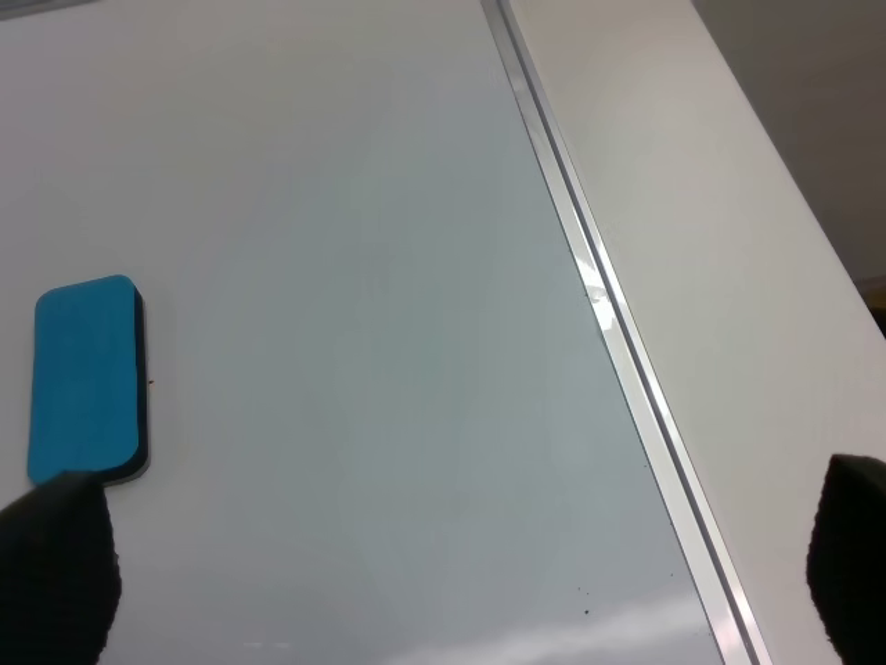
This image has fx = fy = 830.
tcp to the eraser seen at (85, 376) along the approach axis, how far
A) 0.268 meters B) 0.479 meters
A) 0.268 meters
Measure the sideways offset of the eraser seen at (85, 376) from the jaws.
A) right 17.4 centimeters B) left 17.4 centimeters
B) left 17.4 centimeters
